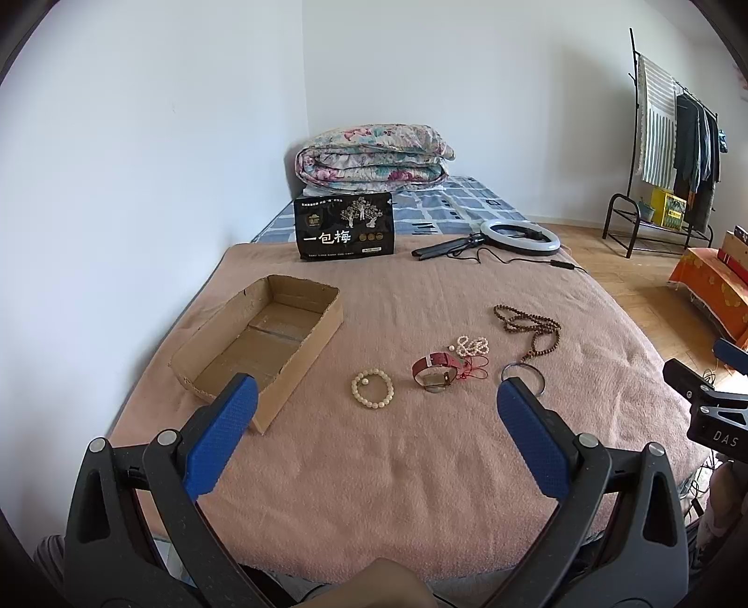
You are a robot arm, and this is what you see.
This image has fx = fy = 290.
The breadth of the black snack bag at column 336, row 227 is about 0.152 m.
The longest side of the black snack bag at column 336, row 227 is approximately 0.231 m.
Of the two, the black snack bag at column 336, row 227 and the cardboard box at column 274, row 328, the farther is the black snack bag.
